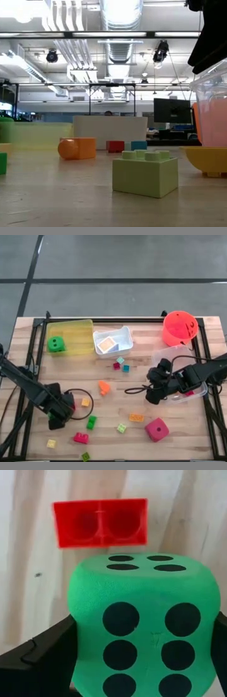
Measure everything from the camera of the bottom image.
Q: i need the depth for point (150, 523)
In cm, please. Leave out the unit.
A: 17.6
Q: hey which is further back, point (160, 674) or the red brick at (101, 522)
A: red brick at (101, 522)
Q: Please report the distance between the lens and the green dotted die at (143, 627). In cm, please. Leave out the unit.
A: 8.8
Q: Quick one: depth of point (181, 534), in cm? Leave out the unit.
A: 17.9
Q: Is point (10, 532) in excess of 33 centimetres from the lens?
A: nope
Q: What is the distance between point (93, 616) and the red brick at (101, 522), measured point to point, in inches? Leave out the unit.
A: 3.0
